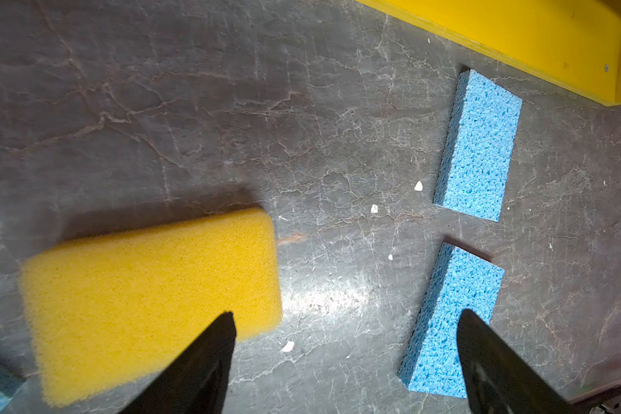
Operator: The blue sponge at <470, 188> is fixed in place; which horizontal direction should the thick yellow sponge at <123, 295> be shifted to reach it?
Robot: right
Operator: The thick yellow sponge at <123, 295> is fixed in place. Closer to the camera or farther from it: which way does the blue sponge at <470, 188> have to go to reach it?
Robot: closer
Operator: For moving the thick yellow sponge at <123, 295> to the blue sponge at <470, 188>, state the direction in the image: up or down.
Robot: up
